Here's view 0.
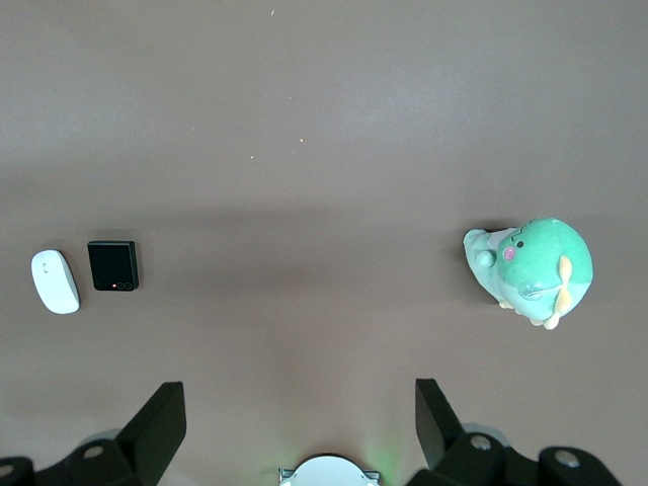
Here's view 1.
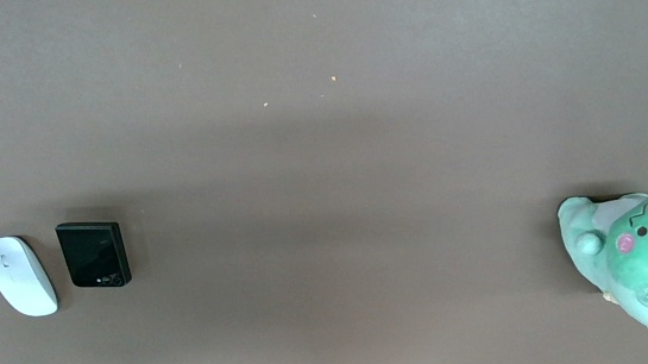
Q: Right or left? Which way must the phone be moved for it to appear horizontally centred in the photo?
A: right
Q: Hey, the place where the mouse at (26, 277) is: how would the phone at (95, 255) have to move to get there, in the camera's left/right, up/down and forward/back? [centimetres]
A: left by 9.7; down by 2.9; forward by 1.4
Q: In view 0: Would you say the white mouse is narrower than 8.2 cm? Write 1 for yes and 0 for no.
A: 1
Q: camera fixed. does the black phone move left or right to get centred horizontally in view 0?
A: right
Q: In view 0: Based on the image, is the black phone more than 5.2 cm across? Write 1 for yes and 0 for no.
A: 1
